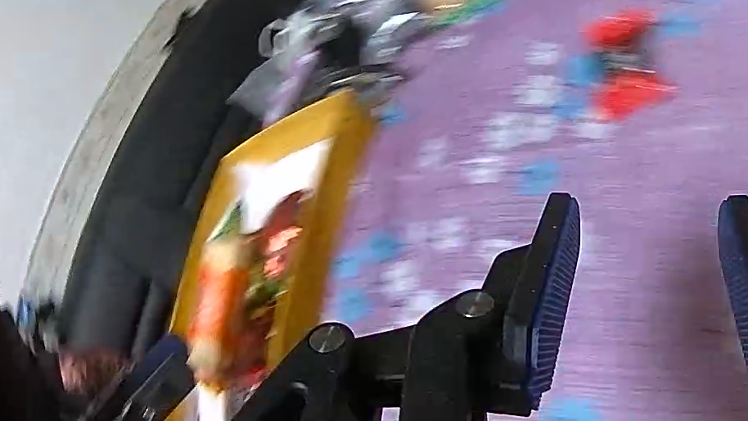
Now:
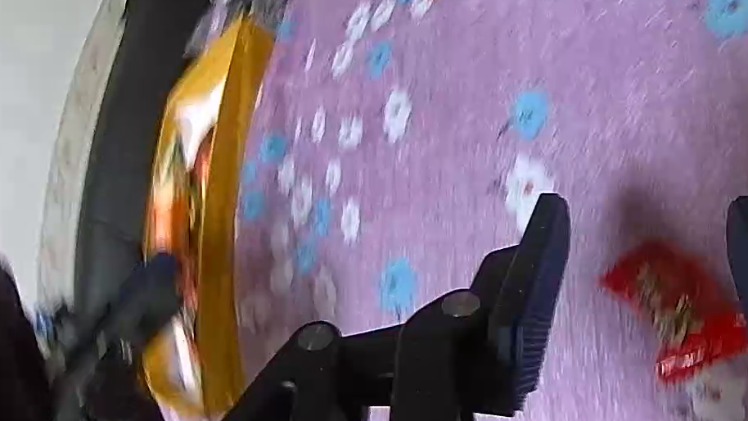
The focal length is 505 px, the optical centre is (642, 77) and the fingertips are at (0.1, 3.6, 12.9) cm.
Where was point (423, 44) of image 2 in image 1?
[604, 171]
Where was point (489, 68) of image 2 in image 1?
[697, 209]
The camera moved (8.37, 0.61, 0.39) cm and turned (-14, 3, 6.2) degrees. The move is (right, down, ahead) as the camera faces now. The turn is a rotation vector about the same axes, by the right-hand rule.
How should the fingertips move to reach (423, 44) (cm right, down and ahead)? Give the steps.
Match in image 1: (604, 171)
Lens distortion: too large to triangulate
Depth ~ 24.5 cm
Right of the camera ~ -11.4 cm
Down from the camera ~ -1.7 cm
From the fingertips = (right, down, depth) - fingertips = (-11.4, -1.7, 24.5) - (0.1, 3.6, 12.9) = (-11.5, -5.3, 11.6) cm
Between the fingers? no
